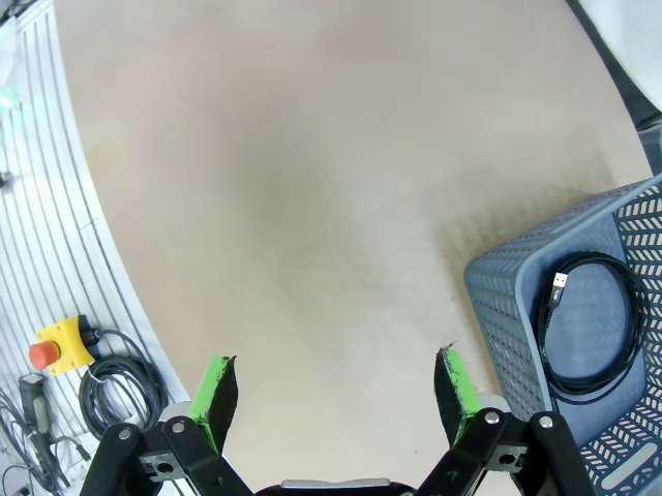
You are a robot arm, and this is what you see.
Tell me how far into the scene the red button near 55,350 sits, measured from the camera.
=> The camera is 41.7 centimeters from the red button near 55,350.
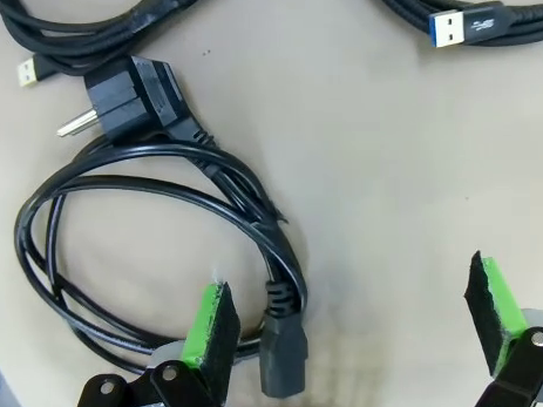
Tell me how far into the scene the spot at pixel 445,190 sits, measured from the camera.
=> The camera is 18.9 centimeters from the spot at pixel 445,190.
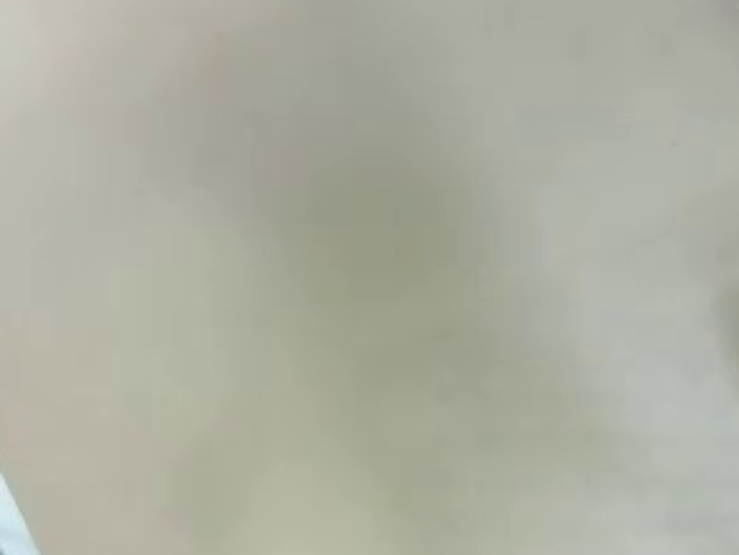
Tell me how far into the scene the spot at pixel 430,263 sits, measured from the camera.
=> The camera is 33.5 centimeters from the spot at pixel 430,263.
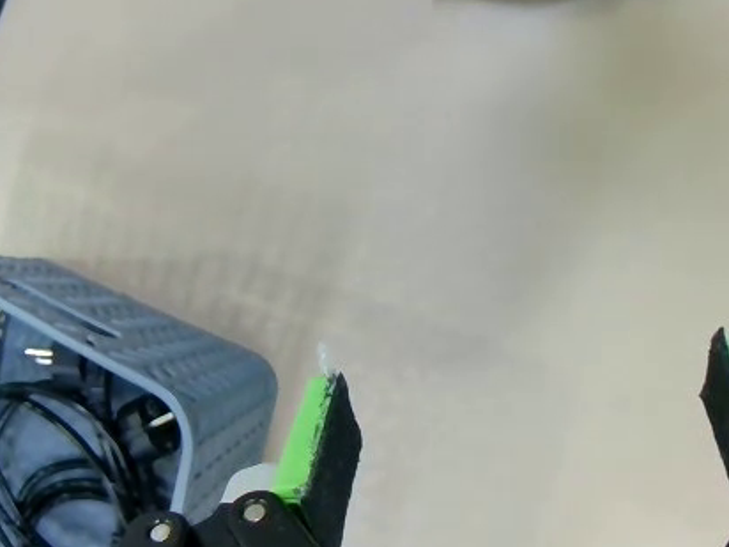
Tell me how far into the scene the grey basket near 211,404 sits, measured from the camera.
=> The camera is 27.2 centimeters from the grey basket near 211,404.
